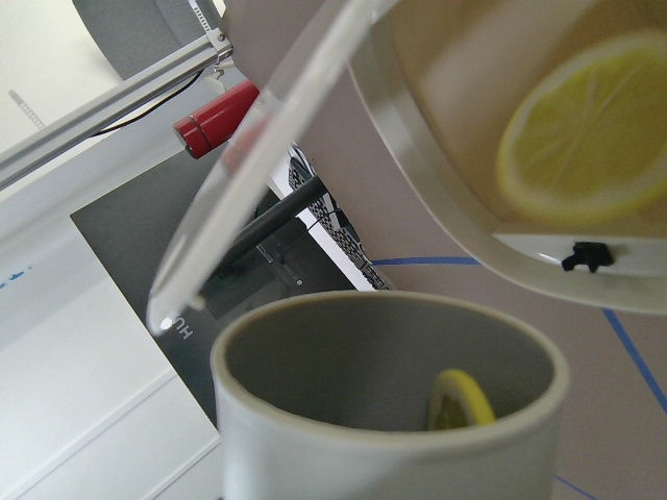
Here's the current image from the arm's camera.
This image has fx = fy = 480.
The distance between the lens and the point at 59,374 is 92.0 inches.
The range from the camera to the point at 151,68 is 26.2 inches.
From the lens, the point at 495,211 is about 7.4 inches away.
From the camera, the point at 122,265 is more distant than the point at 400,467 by 29.3 inches.
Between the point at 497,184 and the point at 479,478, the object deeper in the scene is the point at 497,184.
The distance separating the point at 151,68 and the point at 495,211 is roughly 24.3 inches.
